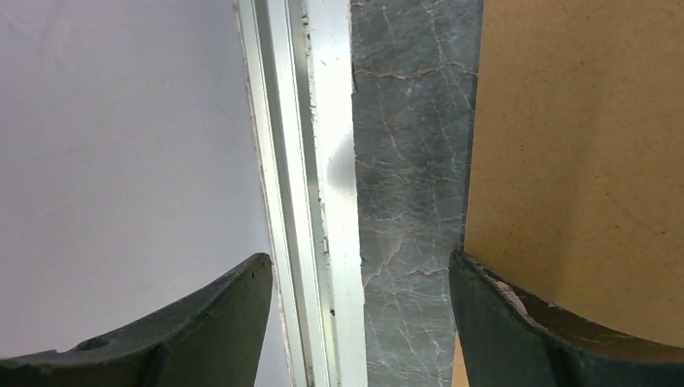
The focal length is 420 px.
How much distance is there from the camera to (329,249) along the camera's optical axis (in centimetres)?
19.5

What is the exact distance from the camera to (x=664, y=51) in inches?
3.87

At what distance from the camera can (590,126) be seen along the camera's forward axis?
4.38 inches

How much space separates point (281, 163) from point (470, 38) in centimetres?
12.6

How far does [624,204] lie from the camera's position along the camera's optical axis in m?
0.113

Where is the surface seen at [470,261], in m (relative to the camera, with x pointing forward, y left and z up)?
(0.128, -0.040, -0.021)

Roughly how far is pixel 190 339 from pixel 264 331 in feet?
0.189

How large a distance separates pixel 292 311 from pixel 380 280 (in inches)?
4.20

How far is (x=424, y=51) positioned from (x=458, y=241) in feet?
0.213

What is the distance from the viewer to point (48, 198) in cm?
14.6

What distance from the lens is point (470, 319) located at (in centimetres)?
12.1

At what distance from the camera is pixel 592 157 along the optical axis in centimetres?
11.4

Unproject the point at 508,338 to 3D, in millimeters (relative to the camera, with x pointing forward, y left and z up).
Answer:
(88, -37, -32)

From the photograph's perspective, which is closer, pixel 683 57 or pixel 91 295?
pixel 683 57

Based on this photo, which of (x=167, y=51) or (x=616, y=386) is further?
(x=167, y=51)

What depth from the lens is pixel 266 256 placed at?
14.2cm

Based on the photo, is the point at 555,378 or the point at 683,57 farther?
the point at 683,57

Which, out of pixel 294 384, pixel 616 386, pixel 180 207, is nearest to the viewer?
pixel 616 386

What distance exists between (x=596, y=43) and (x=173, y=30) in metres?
0.159

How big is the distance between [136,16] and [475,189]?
5.58 inches

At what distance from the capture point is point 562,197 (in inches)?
4.77

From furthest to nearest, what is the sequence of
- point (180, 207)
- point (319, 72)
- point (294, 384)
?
point (294, 384)
point (180, 207)
point (319, 72)

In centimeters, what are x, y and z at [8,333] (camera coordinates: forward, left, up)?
(13.9, 10.8, -4.5)
